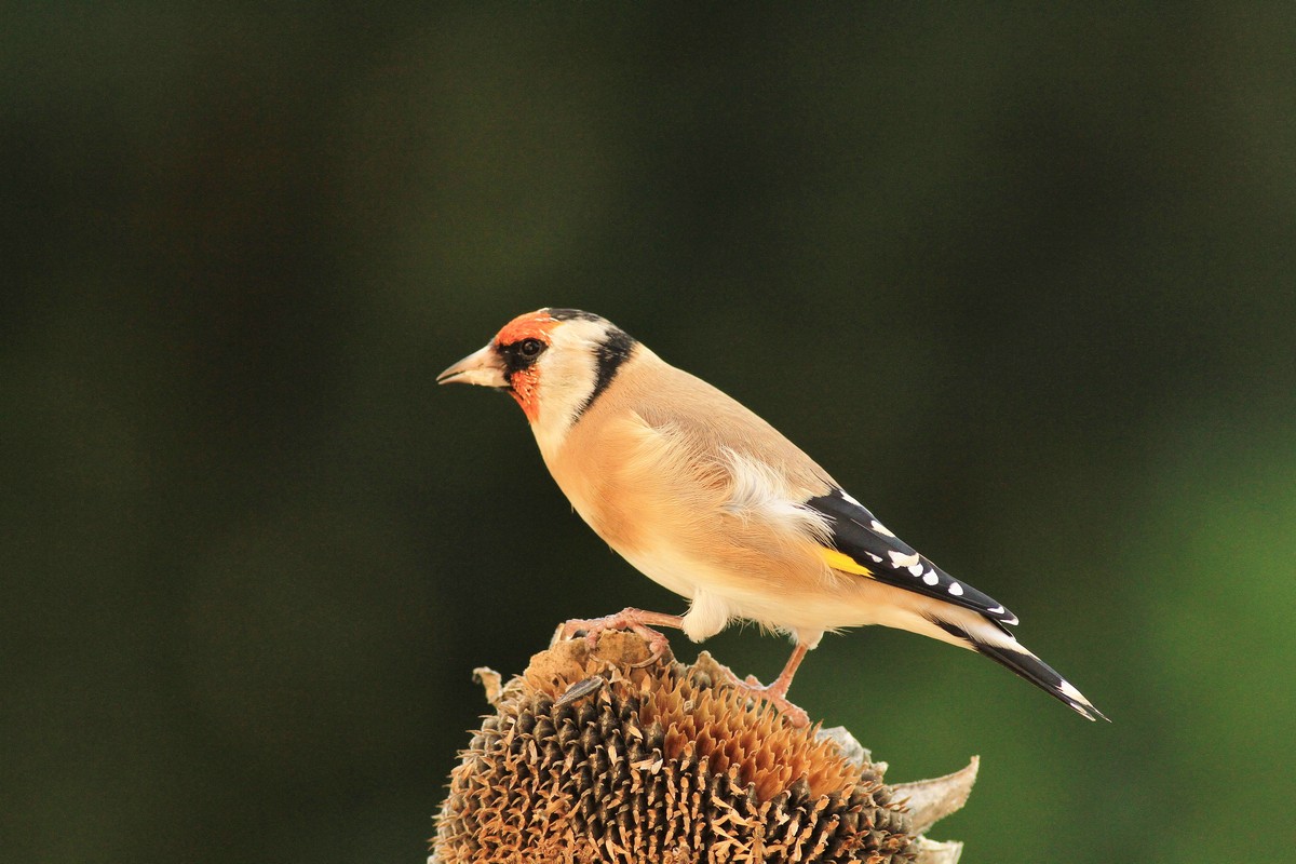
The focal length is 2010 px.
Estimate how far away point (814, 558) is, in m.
0.330
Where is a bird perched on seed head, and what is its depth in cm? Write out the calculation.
Location: (721, 505)
Opposite edges: (484, 350), (1095, 718)
Size in pixels = √((1095 − 484)² + (718 − 350)²) = 713 px
Actual size ≈ 11.8 cm
Depth = focal length × actual size / size in pixels = 2010 × 11.8 / 713 = 33.3 cm
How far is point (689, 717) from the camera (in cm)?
30.4
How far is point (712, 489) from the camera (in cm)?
33.1
